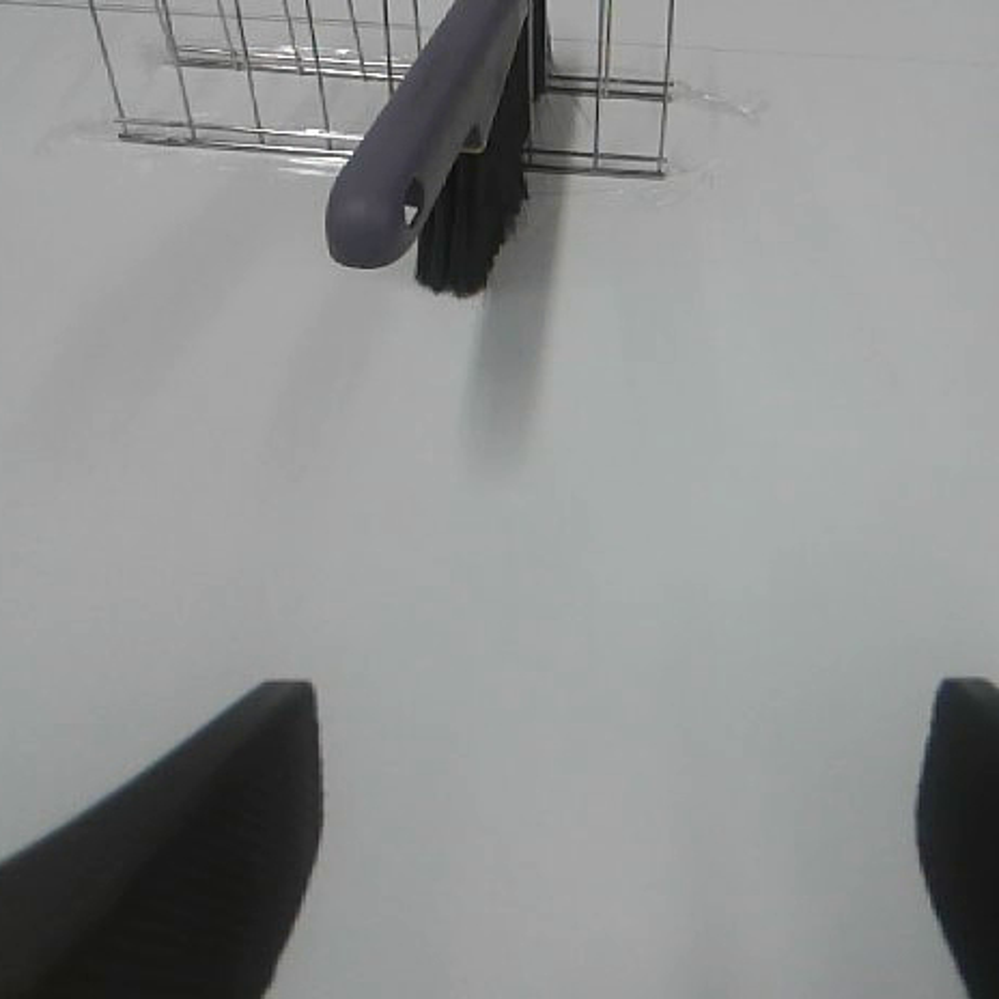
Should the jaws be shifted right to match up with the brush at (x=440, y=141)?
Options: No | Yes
No
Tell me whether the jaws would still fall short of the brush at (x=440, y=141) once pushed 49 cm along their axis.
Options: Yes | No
No
